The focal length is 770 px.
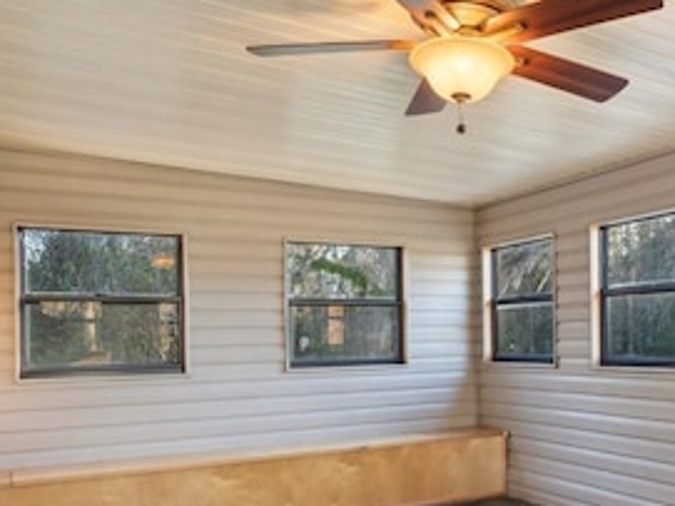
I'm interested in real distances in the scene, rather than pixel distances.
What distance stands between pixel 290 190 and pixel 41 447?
2.28 metres

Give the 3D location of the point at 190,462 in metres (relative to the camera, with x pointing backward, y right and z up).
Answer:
(-4.94, -0.89, -1.32)

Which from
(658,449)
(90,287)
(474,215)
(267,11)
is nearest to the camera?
(267,11)

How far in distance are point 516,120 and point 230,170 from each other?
7.06 feet

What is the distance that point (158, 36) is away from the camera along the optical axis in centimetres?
322

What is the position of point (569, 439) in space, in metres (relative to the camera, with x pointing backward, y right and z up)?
(-5.01, 1.59, -1.28)

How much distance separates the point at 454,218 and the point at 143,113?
8.98ft

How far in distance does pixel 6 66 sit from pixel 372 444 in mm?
3090

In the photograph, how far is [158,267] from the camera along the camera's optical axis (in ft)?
17.6

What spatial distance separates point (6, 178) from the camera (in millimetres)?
5078

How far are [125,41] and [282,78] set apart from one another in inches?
24.8

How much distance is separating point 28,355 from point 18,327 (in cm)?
18

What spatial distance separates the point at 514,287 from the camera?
583 centimetres

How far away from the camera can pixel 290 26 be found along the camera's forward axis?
9.84ft

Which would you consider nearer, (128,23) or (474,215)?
(128,23)

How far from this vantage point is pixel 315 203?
5.78 meters

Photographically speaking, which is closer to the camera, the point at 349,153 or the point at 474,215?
the point at 349,153

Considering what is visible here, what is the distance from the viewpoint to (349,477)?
17.1 feet

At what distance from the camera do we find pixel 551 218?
5.36 metres

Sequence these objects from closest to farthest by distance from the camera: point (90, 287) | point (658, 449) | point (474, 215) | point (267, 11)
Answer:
point (267, 11), point (658, 449), point (90, 287), point (474, 215)

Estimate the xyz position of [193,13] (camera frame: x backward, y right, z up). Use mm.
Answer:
(-2983, -466, 809)

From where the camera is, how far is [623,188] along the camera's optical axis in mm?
4709

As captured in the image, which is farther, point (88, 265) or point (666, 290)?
point (88, 265)
